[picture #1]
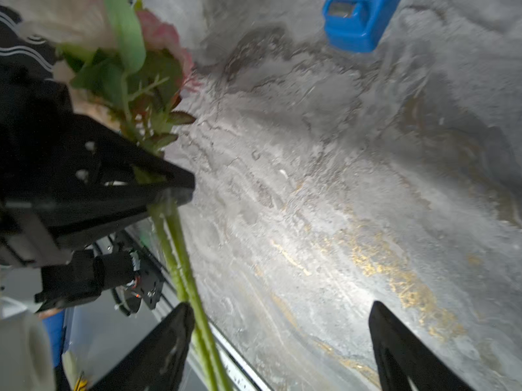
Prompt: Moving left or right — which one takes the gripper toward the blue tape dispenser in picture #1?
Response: right

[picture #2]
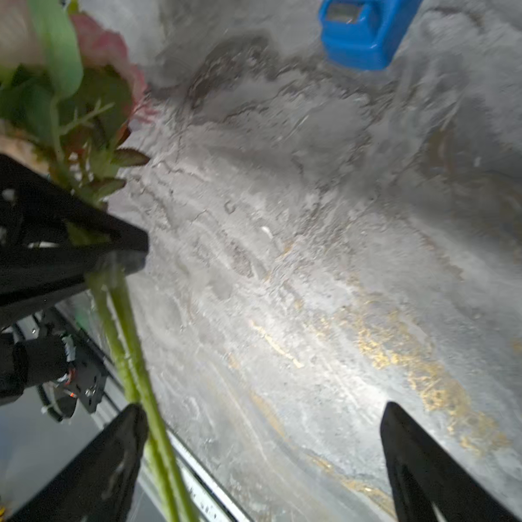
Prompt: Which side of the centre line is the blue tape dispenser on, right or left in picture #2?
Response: right

